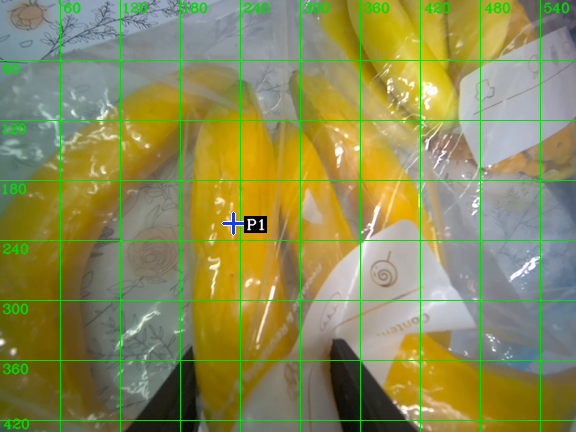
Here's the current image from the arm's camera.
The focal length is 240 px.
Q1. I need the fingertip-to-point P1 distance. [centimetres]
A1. 4.9 centimeters

